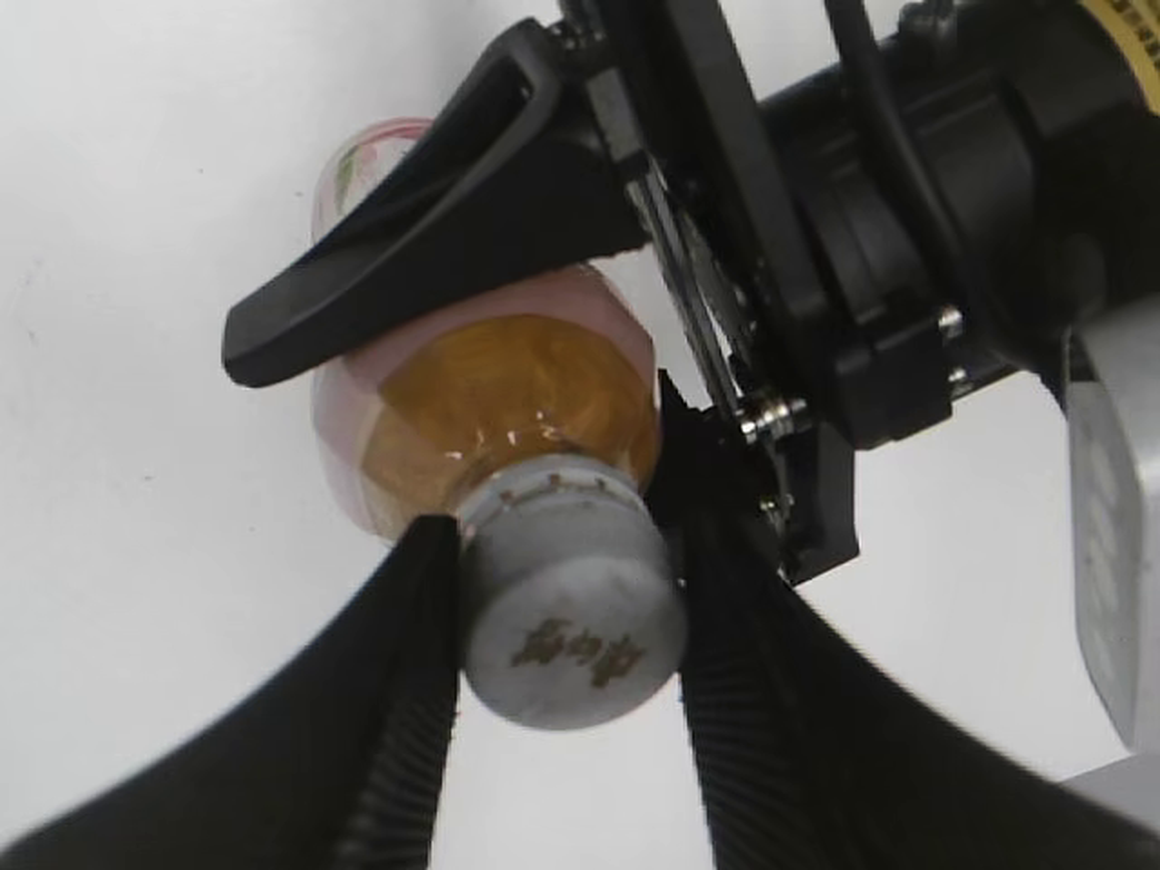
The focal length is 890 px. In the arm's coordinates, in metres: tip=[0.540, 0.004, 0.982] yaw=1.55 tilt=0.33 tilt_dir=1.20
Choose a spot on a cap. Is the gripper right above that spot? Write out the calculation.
Cap: pixel (564, 626)
Going straight down, the gripper lands at: (575, 588)
Gap right in the image ≈ -0.007 m
Gap up in the image ≈ 0.014 m (measured parallel to the ground, though from here the point appears below the landing spot)
Image right, in the arm's axes = (cos(yaw), sin(yaw)) = (cos(1.55), sin(1.55)) = (0.021, 1.000)
Image up, in the arm's axes = (-sin(yaw), cos(yaw)) = (-1.000, 0.021)
Move = gap right × image right + gap up × image up = -0.007 × (0.021, 1.000) + 0.014 × (-1.000, 0.021) = (-0.014, -0.007) m
New position = tip + move = (0.540, 0.004) + (-0.014, -0.007) = (0.526, -0.003) m
Length of the move = √((-0.014)² + (-0.007)²) = 0.016 m
Lined up (within 0.02 m)? 0.016 < 0.02, so yes
